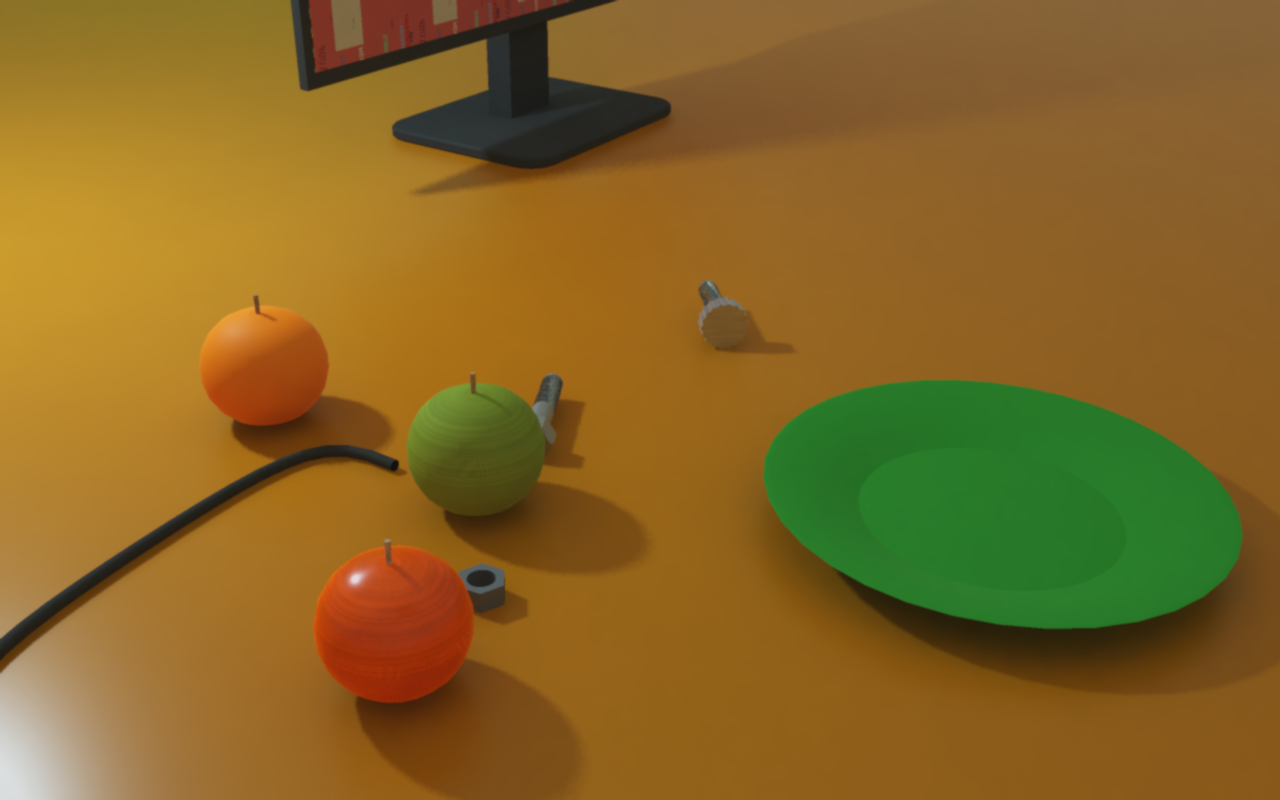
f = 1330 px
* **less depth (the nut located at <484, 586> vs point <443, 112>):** The nut located at <484, 586>
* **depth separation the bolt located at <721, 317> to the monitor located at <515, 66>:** 14.7 in
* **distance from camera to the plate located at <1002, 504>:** 24.9 in
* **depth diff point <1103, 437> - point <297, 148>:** -17.6 in
